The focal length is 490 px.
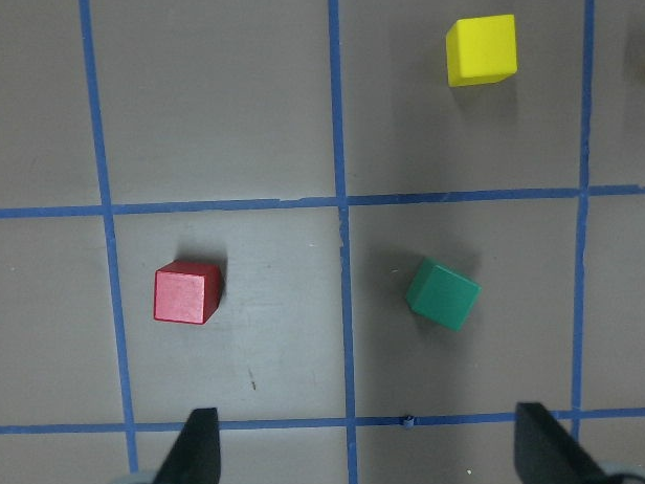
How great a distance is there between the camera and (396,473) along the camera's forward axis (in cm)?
53.1

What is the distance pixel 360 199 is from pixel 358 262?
0.06 m

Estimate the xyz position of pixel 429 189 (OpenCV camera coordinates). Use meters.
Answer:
(0.107, -0.053, 0.483)

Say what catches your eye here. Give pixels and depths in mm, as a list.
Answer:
- yellow block (483, 49): 416 mm
- green block (443, 292): 447 mm
- red block (185, 292): 454 mm

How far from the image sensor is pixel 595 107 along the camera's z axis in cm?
46.8

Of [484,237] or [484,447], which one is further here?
[484,447]

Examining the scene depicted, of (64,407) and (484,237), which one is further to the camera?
(64,407)

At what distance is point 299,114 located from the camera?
0.48 m

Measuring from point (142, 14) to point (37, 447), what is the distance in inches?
18.66

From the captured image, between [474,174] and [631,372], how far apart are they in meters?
0.27

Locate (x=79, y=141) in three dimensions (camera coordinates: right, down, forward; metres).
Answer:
(-0.243, -0.100, 0.485)

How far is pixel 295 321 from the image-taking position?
0.51 m

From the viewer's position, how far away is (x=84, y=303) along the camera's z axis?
1.675 feet

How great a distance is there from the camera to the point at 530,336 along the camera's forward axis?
504 mm

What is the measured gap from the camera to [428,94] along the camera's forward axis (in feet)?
1.54

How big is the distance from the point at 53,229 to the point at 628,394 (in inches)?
24.60

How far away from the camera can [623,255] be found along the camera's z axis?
1.604 feet

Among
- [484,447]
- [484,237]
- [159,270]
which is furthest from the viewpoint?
[484,447]
